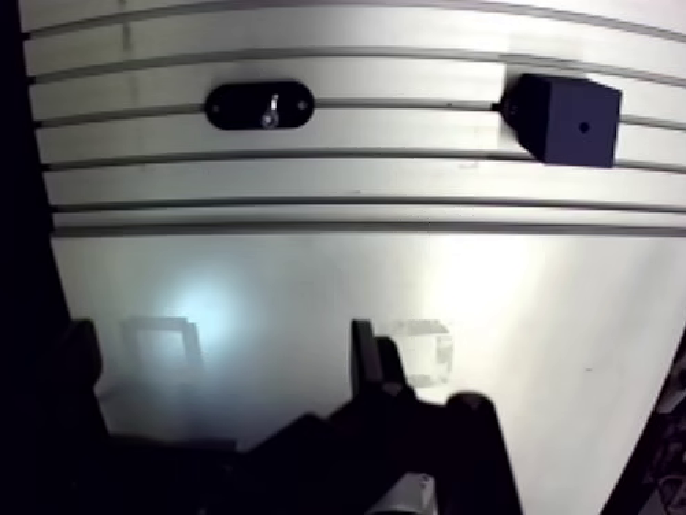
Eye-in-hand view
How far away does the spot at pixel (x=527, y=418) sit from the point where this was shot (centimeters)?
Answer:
Roughly 65.4 cm.
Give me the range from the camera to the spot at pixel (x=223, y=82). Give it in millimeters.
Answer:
Looks like 477 mm.
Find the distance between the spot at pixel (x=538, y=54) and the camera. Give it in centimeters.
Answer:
About 46.4 cm.
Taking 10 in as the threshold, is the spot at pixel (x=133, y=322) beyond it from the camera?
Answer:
Yes.
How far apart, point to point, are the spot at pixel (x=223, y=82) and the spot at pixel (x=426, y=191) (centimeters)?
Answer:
That's roughly 22.8 cm.
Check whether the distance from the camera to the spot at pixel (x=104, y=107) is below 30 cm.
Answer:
No.
